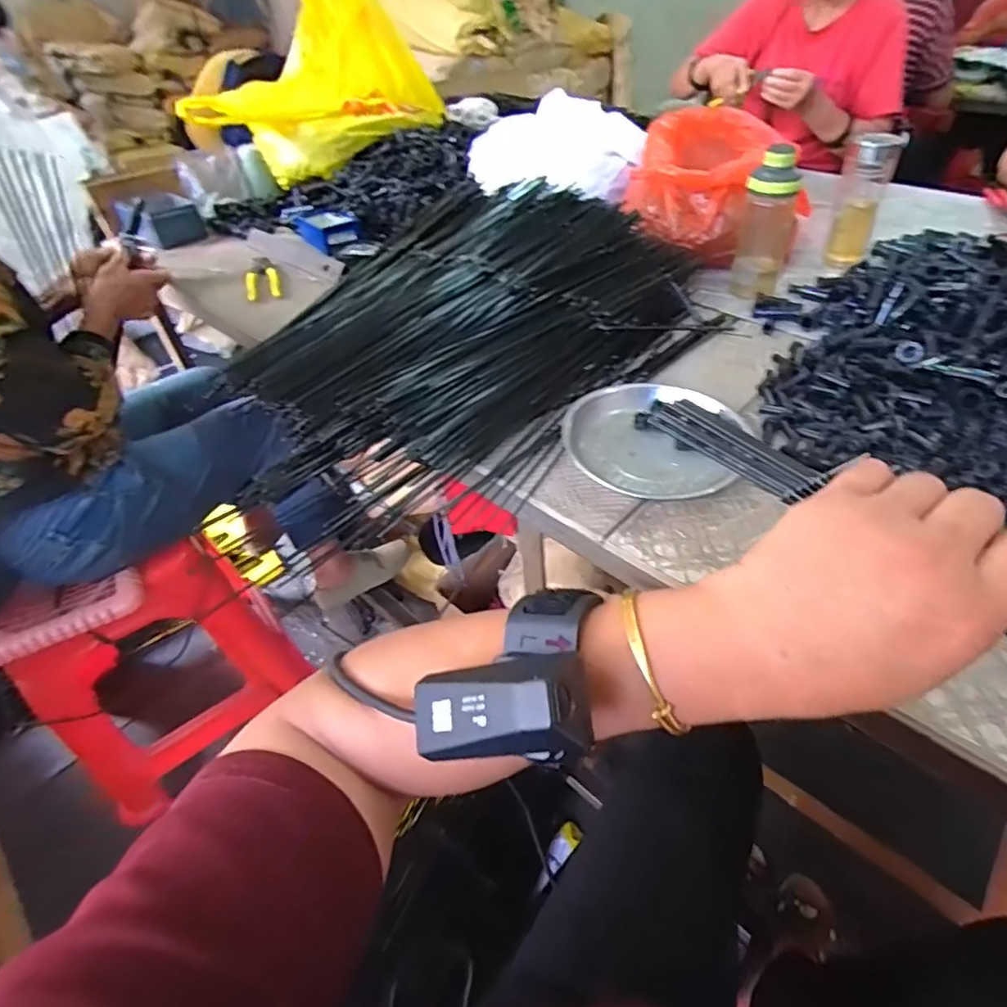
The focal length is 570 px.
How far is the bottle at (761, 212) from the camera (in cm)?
81.8
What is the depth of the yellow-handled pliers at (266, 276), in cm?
92.5
